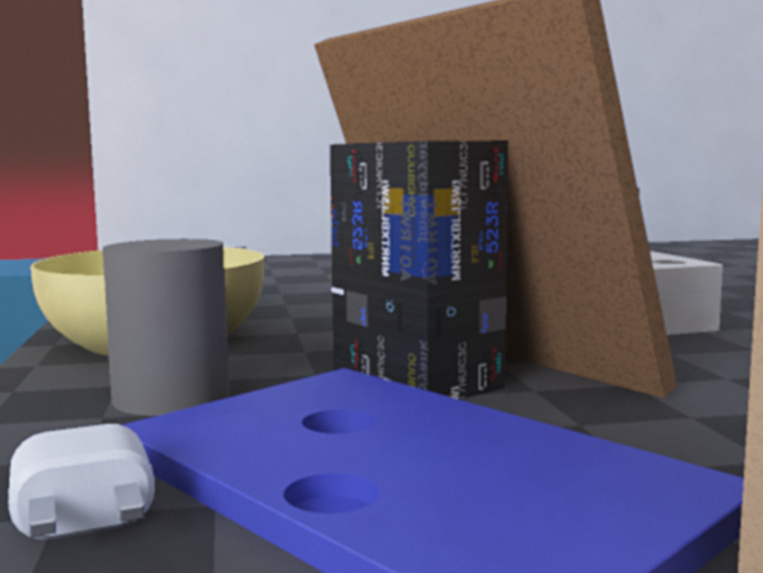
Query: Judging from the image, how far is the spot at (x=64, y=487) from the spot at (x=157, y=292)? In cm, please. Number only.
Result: 11.2
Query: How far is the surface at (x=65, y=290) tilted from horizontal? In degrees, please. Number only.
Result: 86
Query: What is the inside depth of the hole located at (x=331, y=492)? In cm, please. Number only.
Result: 0.7
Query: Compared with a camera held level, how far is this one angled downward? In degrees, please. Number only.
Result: 9
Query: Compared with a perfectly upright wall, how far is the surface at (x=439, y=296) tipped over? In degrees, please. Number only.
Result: 0
